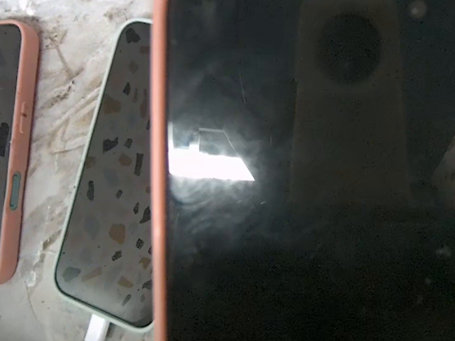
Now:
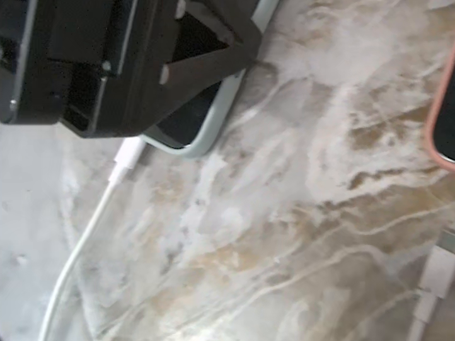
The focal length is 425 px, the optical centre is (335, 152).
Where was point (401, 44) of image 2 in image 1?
hidden
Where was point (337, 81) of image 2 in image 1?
hidden
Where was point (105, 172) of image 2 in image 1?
out of view
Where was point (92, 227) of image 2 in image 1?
out of view
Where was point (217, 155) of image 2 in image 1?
hidden
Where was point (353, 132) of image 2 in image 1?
hidden
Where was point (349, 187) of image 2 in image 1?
out of view
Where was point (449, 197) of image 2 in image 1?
out of view
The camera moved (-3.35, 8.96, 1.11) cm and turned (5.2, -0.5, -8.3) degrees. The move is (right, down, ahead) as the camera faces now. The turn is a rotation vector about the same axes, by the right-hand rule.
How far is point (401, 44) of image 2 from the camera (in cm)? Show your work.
Match in image 1: hidden, so can't triangulate
Depth ≈ 19.3 cm
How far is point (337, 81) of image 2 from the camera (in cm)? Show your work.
Match in image 1: hidden, so can't triangulate
Depth ≈ 19.6 cm
